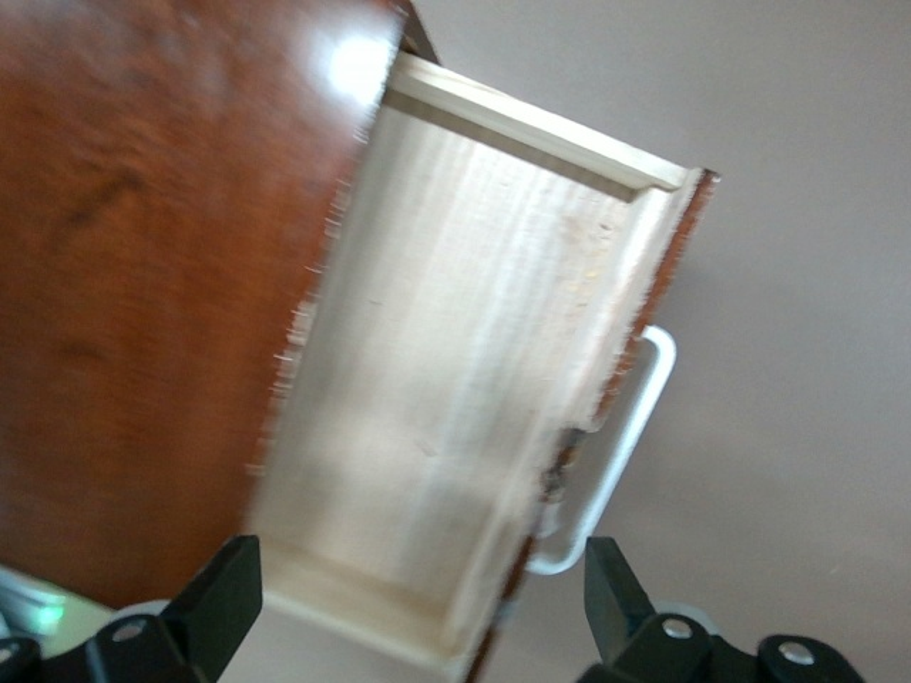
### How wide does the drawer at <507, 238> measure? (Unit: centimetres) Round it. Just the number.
16

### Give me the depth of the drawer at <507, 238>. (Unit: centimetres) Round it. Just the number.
34

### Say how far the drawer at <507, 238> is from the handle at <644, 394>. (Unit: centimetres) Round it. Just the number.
12

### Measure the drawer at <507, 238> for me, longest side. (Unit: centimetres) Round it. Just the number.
32

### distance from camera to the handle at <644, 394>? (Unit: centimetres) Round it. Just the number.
32

